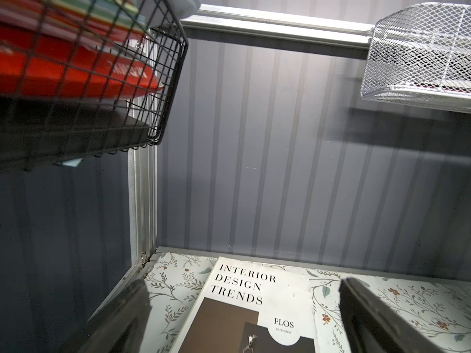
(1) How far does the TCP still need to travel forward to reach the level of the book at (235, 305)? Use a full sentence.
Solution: In the gripper's forward direction, the gap from the tips to the book at (235, 305) measures 11.4 centimetres.
